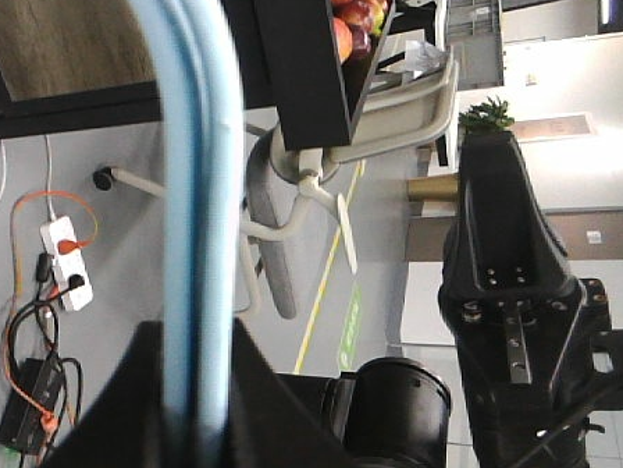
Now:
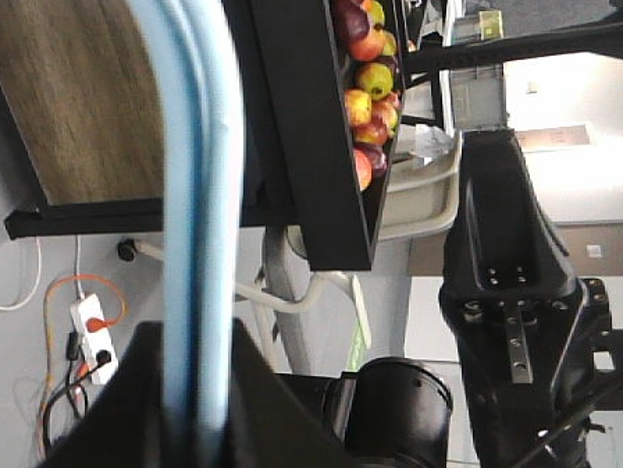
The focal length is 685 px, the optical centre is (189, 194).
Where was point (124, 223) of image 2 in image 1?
[92, 117]
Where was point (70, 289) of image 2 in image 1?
[40, 205]
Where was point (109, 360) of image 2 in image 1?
[81, 284]
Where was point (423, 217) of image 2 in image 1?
[412, 129]
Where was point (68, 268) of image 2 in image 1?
[39, 185]
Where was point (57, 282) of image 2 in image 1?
[26, 196]
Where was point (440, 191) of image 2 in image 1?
[430, 104]
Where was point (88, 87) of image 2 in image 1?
out of view
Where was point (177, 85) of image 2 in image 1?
moved
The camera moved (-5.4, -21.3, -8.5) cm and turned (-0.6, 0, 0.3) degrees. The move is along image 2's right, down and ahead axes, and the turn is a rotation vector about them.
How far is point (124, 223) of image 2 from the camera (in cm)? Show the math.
In image 1: (92, 117)
Lens distortion: small
Without the rotation = (92, 117) rotated by (0.6, 0, -0.3) degrees = (91, 110)
Shift in y = 110 − 223 = -113 px
Pixels from centre = 110 − 194 = -84 px
Depth = (focal length × move down − pixels from centre × move ahead) ÷ shift = (685 × (-21.3) − (-84) × (-8.5)) ÷ (-113) = (-14590.5 − 714) ÷ (-113) = -15304.5 ÷ (-113) = 135.4 cm
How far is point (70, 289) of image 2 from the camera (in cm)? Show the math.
In image 1: (40, 205)
Lens distortion: small
Without the rotation = (40, 205) rotated by (0.6, 0, -0.3) degrees = (40, 199)
Shift in y = 199 − 289 = -90 px
Pixels from centre = 199 − 194 = 5 px
Depth = (focal length × move down − pixels from centre × move ahead) ÷ shift = (685 × (-21.3) − 5 × (-8.5)) ÷ (-90) = (-14590.5 − (-42.5)) ÷ (-90) = -14548 ÷ (-90) = 161.6 cm
